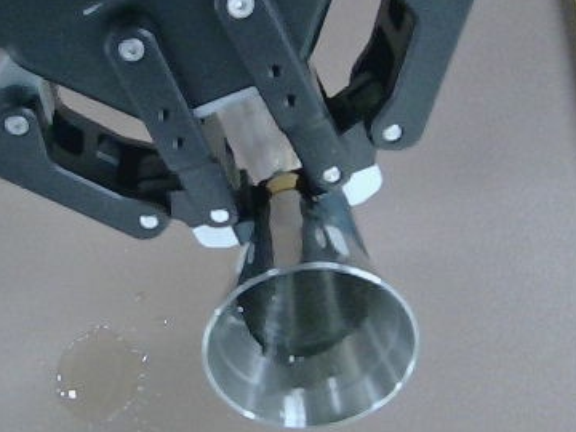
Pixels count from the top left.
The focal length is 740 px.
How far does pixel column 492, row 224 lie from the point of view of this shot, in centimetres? 36.1
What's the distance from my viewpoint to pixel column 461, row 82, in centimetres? 35.2
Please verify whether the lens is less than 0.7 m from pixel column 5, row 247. yes
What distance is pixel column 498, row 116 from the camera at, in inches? 14.0
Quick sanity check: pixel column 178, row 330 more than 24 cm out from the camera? yes
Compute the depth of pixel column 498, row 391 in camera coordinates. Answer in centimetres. 37.2
